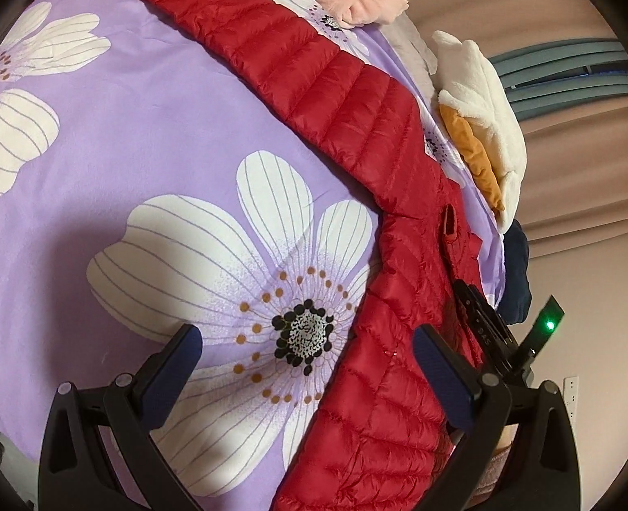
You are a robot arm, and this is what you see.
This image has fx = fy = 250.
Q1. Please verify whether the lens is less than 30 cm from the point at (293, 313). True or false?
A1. true

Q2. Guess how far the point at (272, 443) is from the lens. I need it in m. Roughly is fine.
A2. 0.13

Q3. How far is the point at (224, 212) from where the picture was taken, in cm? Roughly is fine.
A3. 14

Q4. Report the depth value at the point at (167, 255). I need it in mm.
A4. 109

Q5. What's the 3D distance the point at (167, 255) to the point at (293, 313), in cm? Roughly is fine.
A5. 9

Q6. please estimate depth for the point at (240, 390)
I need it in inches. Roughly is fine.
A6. 5

